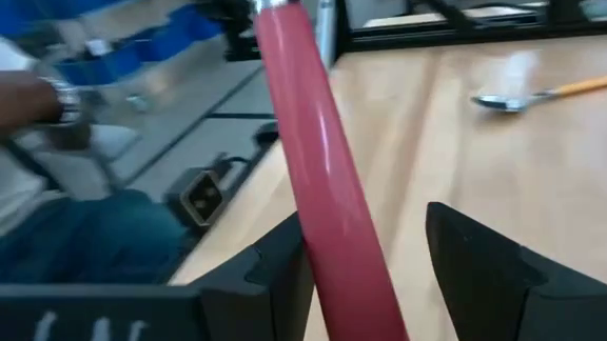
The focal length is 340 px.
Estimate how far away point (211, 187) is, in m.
0.335
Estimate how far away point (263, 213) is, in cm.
33.8
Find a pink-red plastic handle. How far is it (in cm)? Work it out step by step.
Pixel: (356, 296)
Endpoints: (293, 188), (355, 171)
Apparent size = √((355 − 293)² + (188 − 171)²) = 64 px
True size ≈ 1.7 cm
Distance from the camera = focal length × true size ÷ apparent size = 340 × 1.7 ÷ 64 = 9.0 cm
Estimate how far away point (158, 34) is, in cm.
279.8
